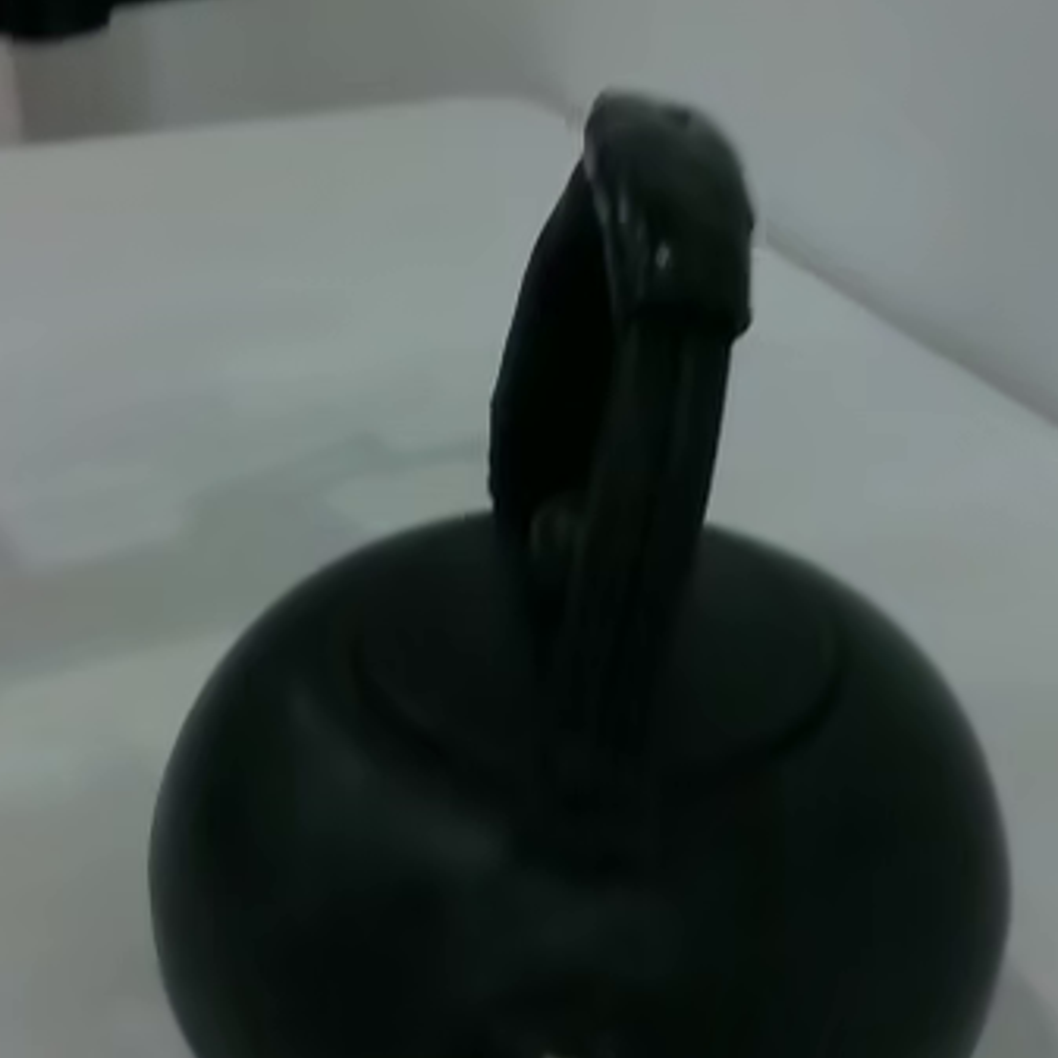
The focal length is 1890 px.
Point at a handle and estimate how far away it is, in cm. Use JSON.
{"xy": [635, 293], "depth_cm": 22.7}
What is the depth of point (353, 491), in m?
0.496
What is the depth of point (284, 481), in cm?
50.1
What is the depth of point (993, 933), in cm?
28.0
